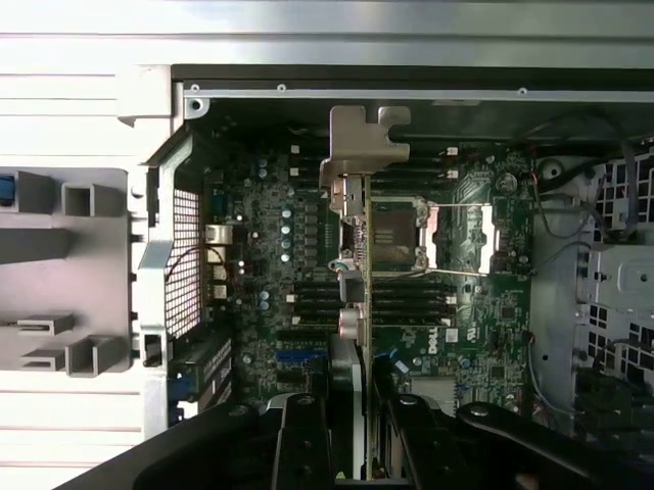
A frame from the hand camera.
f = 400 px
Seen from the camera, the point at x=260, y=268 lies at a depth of 383 mm.
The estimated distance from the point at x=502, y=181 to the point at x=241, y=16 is 297 mm.
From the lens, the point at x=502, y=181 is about 372 mm away.
